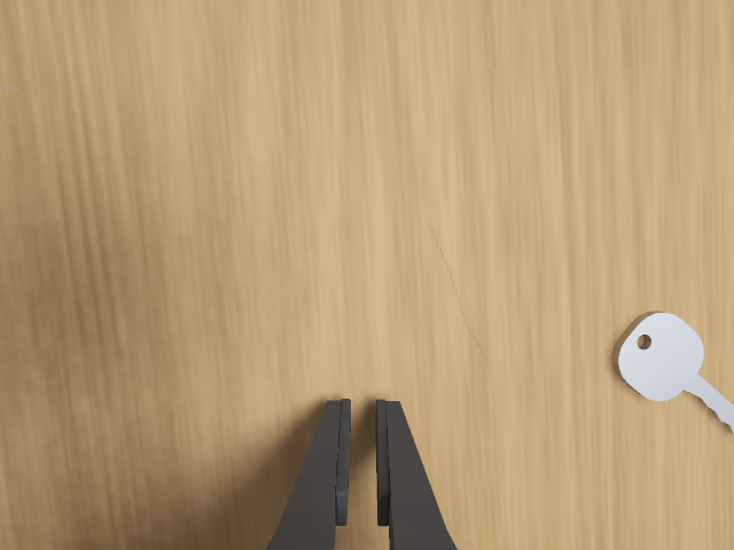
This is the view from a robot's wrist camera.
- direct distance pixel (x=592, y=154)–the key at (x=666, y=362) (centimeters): 5.6
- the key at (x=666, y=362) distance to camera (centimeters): 12.9
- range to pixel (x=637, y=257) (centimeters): 12.9
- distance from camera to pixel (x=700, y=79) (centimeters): 12.6
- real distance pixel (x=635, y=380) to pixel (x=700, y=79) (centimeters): 7.7
